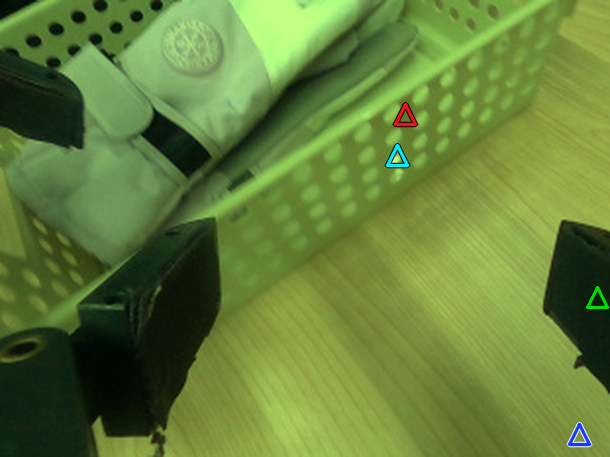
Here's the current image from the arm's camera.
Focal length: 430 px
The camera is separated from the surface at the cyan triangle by 8 inches.
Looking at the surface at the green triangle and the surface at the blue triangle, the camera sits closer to the surface at the green triangle.
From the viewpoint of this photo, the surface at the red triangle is 7 inches away.
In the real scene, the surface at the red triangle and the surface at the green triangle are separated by 5 inches, point to point.
